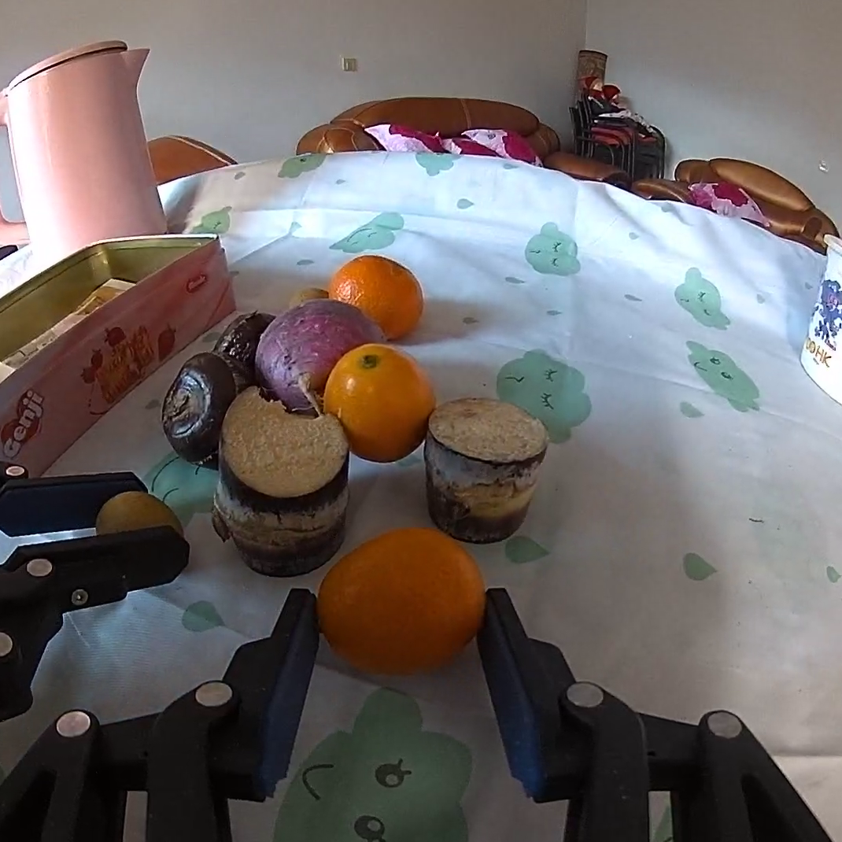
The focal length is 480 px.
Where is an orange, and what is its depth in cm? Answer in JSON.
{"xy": [404, 601], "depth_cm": 10.0}
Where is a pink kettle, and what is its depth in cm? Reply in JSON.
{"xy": [97, 171], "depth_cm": 29.2}
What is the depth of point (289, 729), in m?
0.082
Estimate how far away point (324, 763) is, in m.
0.102
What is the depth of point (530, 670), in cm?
8.2
